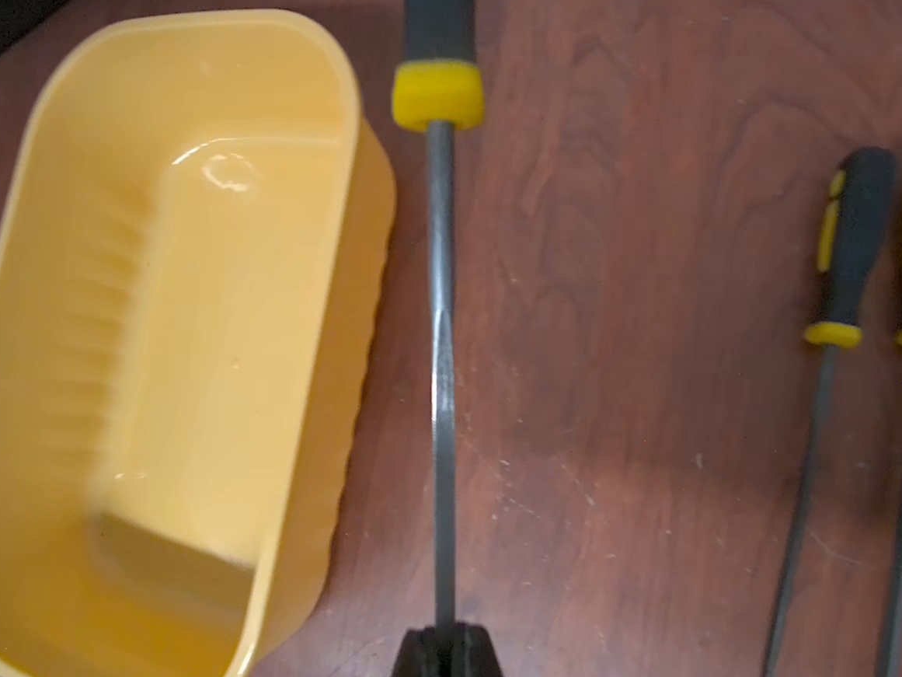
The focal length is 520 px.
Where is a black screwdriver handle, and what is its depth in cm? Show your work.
Pixel: (854, 225)
Edge pixels: (829, 344), (870, 147)
Apparent size = sqrt((870 - 829)^2 + (344 - 147)^2) = 201 px
Physical size ≈ 6.6 cm
Depth = focal length * physical size / apparent size = 520 * 6.6 / 201 = 17.1 cm
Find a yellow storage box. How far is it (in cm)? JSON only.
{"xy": [159, 403], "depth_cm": 26.6}
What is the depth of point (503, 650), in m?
0.204
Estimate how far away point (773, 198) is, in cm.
19.7
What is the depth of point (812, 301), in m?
0.188
